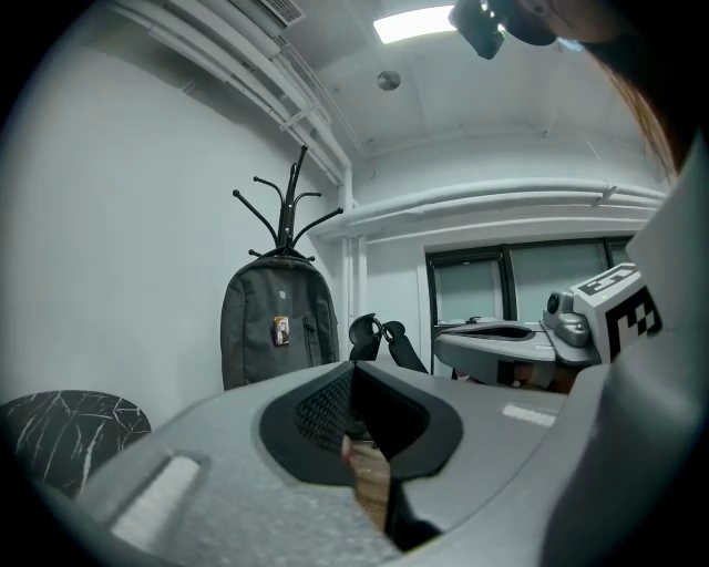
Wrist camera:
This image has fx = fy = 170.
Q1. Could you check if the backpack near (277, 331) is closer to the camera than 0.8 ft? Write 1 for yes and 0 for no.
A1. 0

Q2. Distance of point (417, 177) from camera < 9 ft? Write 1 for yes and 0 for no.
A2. 1

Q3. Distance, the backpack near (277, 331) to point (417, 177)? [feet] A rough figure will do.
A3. ~7 ft

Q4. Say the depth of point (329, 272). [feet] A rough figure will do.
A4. ~7 ft

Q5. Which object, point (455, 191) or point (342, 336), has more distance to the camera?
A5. point (342, 336)

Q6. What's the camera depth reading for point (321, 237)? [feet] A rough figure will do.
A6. ~6 ft

